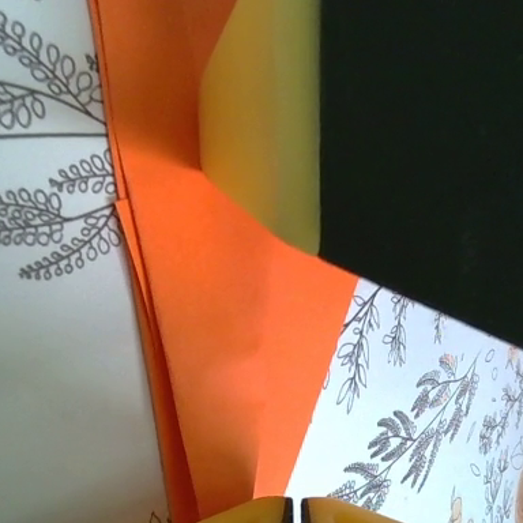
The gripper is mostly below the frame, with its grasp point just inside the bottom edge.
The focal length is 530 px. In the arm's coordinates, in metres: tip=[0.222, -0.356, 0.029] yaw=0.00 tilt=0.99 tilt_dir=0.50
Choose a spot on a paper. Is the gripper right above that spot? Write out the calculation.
Paper: at (3, 456)
Where the gripper would land: (245, 503)
Offset right in the image ≈ -0.043 m
Offset up in the image ≈ 0.020 m
Image right, in the arm's axes = (cos(yaw), sin(yaw)) = (cos(0.00), sin(0.00)) = (1.000, 0.000)
Image up, in the arm's axes = (-sin(yaw), cos(yaw)) = (0.000, 1.000)
Move = offset right × image right + offset up × image up = -0.043 × (1.000, 0.000) + 0.020 × (0.000, 1.000) = (-0.043, 0.020) m
Target = tip + move = (0.222, -0.356) + (-0.043, 0.020) = (0.179, -0.336) m
Length of the move = √((-0.043)² + 0.020²) = 0.047 m
Lined up (within 0.02 m)? 0.047 ≥ 0.02, so no
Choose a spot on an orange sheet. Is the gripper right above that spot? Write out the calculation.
Orange sheet: at (239, 311)
Where the gripper would land: (245, 503)
Offset right in the image ≈ 0.000 m
Offset up in the image ≈ 0.037 m
Image right, in the arm's axes = (cos(yaw), sin(yaw)) = (cos(0.00), sin(0.00)) = (1.000, 0.000)
Image up, in the arm's axes = (-sin(yaw), cos(yaw)) = (0.000, 1.000)
Move = offset right × image right + offset up × image up = 0.000 × (1.000, 0.000) + 0.037 × (0.000, 1.000) = (0.000, 0.037) m
Target = tip + move = (0.222, -0.356) + (0.000, 0.037) = (0.222, -0.319) m
Length of the move = √(0.000² + 0.037²) = 0.037 m
Lined up (within 0.02 m)? 0.037 ≥ 0.02, so no
